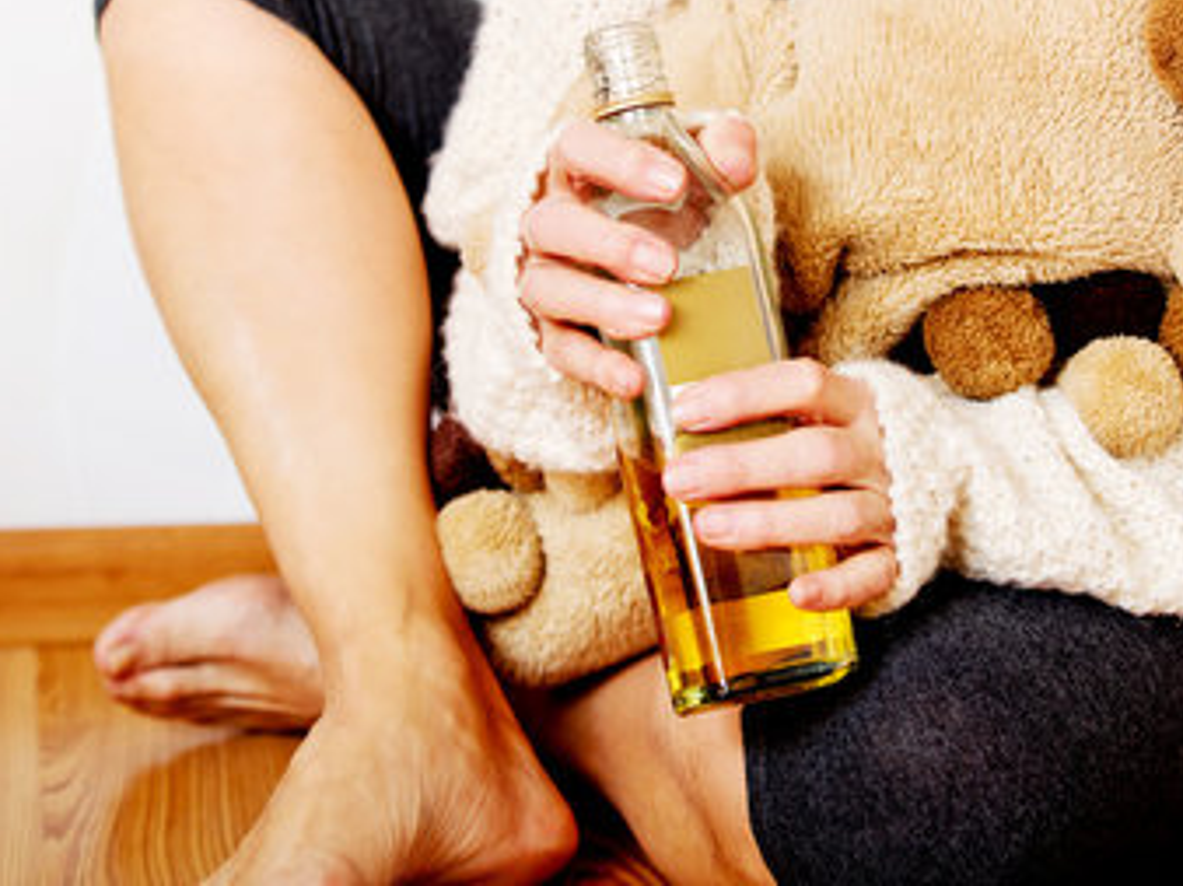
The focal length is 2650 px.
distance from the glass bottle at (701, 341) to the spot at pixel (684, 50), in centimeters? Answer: 20.1
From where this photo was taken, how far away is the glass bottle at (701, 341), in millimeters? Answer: 1038
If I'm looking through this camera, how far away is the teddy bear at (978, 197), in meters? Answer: 1.103
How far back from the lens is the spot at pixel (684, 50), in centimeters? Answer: 119.5
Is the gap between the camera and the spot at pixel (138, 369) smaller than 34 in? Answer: nope
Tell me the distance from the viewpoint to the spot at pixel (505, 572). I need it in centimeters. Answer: 120.6
